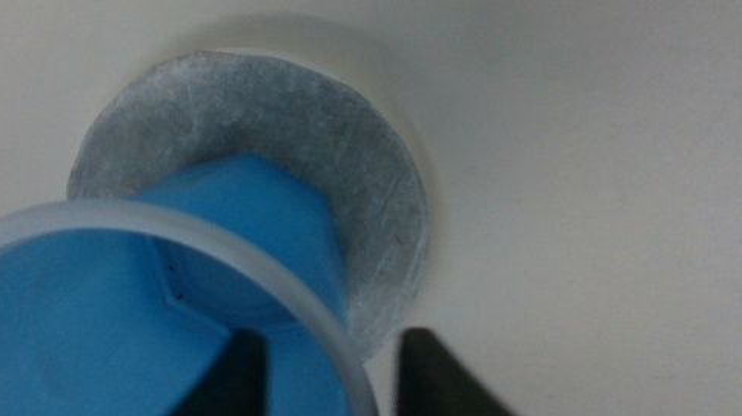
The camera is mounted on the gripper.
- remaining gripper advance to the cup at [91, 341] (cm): 4
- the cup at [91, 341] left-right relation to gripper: left
